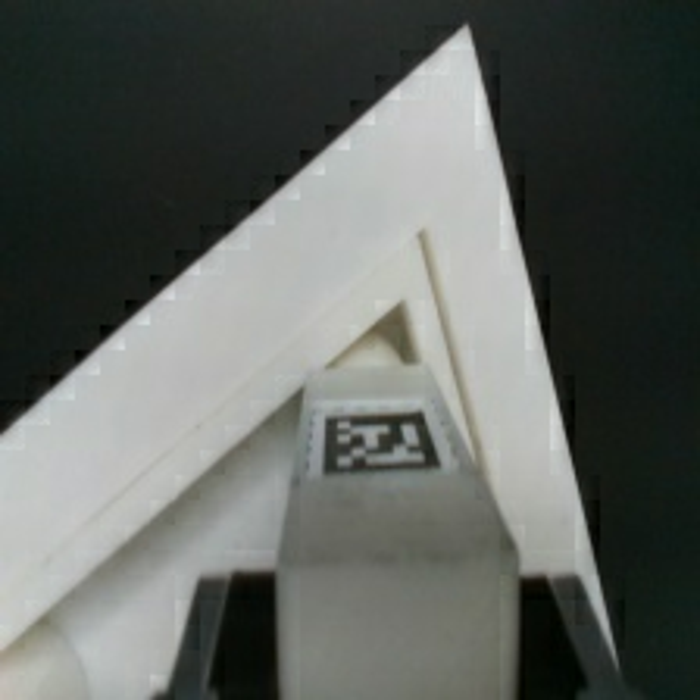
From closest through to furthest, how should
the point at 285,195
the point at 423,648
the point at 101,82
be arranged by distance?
the point at 423,648 < the point at 285,195 < the point at 101,82

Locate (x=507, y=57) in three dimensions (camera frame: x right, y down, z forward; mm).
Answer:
(45, -47, 146)

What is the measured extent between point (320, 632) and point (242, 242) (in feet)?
0.231

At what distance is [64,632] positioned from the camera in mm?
153

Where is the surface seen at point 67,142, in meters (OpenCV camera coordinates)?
(-0.082, -0.032, 0.140)

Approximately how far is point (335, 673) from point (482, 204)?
0.079 meters

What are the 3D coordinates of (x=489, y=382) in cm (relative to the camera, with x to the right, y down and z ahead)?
(3.4, 0.6, 12.5)

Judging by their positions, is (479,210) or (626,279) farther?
(626,279)

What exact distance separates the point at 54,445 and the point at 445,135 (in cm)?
10.4

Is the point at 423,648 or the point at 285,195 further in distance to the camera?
the point at 285,195

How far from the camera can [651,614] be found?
169mm

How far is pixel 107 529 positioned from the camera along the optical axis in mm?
125

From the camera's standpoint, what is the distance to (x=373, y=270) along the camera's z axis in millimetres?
121

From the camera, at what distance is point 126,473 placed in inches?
4.86

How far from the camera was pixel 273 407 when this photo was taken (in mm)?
124

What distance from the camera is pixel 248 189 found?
145 mm

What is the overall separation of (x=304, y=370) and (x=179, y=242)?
0.049 meters

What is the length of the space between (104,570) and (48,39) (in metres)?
0.089

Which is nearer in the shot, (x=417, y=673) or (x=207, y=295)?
(x=417, y=673)

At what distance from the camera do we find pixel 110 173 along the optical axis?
0.466ft

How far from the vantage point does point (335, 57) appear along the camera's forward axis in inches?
5.61

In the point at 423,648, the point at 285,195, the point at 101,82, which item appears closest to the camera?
the point at 423,648
